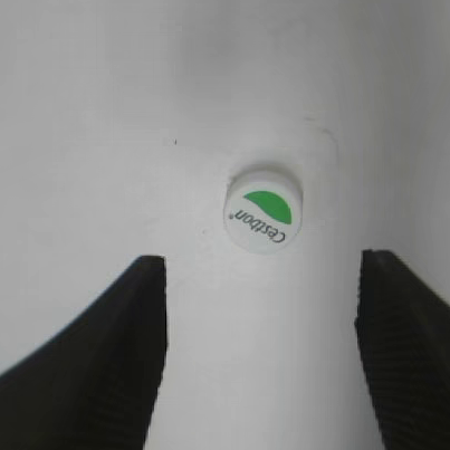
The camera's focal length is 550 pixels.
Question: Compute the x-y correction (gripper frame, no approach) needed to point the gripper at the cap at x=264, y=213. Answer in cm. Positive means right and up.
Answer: [0.1, -2.3]

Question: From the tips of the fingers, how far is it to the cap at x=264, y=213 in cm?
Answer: 8.4

